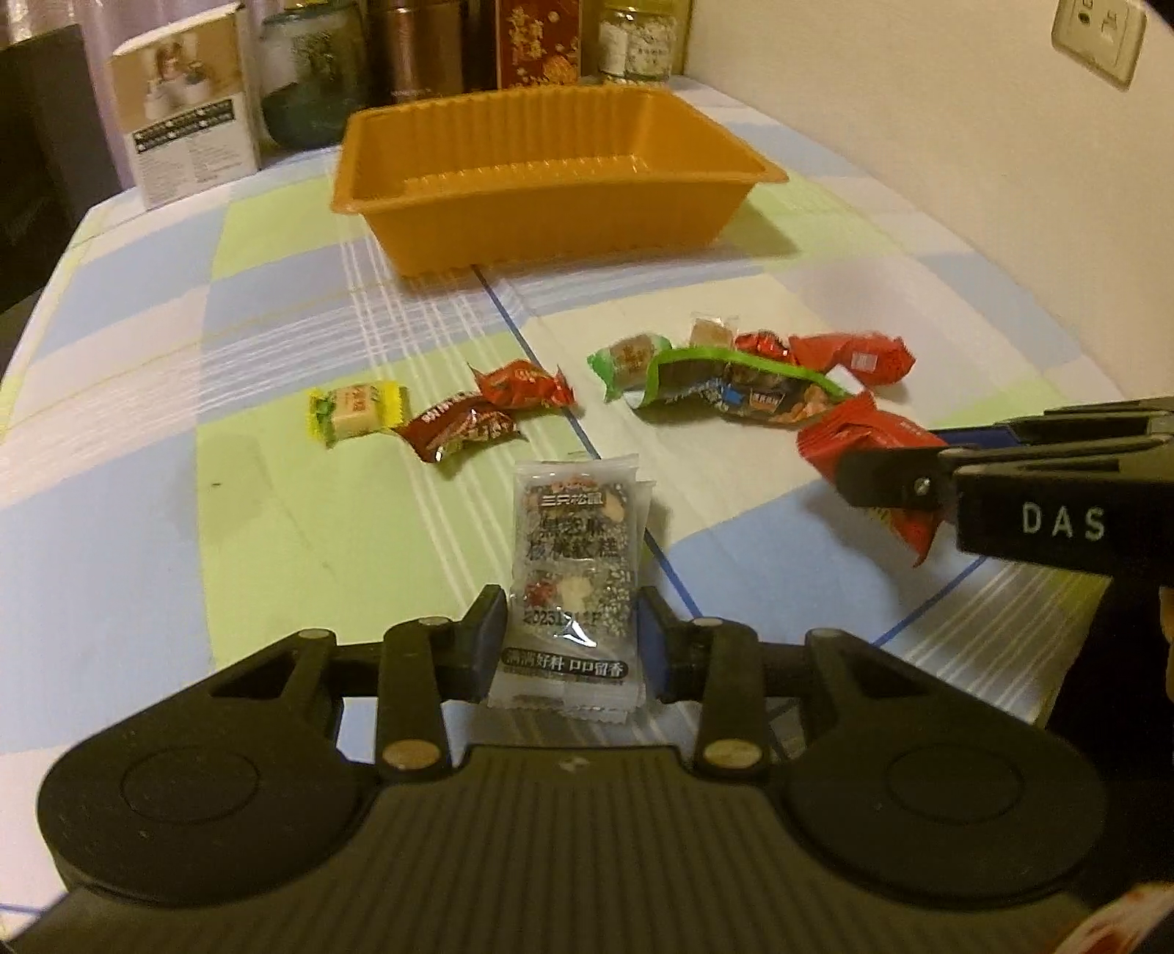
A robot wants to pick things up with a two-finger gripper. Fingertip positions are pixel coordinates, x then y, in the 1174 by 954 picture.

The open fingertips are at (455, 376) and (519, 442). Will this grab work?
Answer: Yes

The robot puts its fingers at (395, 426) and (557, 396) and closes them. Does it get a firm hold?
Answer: No

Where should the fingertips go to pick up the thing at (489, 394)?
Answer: [[459, 371], [511, 449]]

